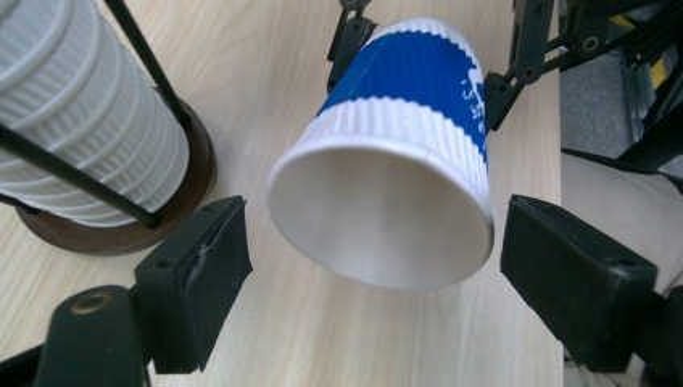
Query: Is point (x=190, y=158) less than 20 in away from where the picture was taken?
Result: yes
Query: i need the depth for point (x=147, y=274)
(Unit: inches) Leave out the unit.
Result: 2.6
Query: which is nearer, point (x=216, y=157) or point (x=189, y=345)
Result: point (x=189, y=345)
Query: how far is it point (x=105, y=71) to point (x=387, y=39)
(Unit: inches) Leave out the unit.
Result: 4.1
Query: Which lies at a shorter distance from the camera: point (x=287, y=262) or point (x=387, y=39)?
Result: point (x=387, y=39)
Query: distance from point (x=189, y=345) to point (x=190, y=158) in inches? Leave out the unit.
Result: 6.2
